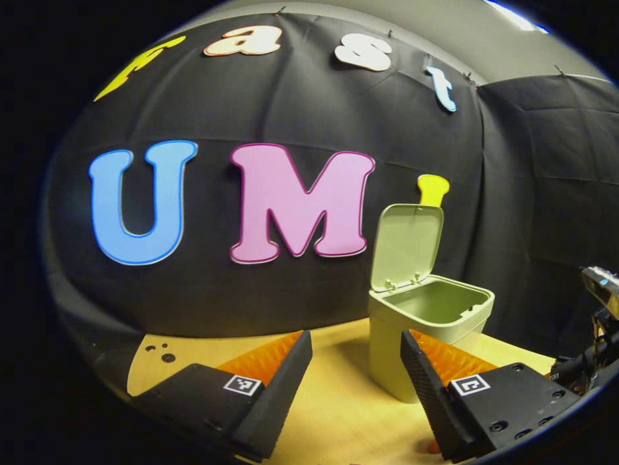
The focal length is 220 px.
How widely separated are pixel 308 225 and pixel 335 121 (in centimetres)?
30.6

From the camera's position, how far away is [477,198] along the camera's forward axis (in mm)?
687

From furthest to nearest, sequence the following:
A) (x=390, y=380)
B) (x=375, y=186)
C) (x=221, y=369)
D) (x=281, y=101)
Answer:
(x=375, y=186) > (x=281, y=101) > (x=390, y=380) > (x=221, y=369)

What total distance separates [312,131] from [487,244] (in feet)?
2.885

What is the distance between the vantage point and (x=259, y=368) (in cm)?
8.8

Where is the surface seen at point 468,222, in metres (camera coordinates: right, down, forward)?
(0.644, -0.051, 0.696)

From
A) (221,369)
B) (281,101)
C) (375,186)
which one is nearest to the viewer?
(221,369)

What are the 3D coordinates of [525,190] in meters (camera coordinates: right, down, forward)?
(0.889, -0.222, 0.526)

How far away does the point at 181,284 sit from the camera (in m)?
0.452

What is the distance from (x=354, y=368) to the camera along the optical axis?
425mm

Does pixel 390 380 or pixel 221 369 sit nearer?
pixel 221 369

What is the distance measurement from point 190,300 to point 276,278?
24.9 centimetres

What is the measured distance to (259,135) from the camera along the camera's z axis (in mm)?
428

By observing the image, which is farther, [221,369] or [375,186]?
[375,186]

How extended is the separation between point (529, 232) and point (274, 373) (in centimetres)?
101.0

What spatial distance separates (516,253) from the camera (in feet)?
1.865

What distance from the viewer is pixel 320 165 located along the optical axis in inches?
19.03

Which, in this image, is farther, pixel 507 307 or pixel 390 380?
pixel 507 307

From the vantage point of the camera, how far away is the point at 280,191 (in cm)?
46.9

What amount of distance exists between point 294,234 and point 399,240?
0.788ft

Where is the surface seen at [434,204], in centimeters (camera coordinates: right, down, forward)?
(41.0, -11.1, 61.0)

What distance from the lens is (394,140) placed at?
52.0 centimetres

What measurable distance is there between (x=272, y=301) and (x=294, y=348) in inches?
17.54
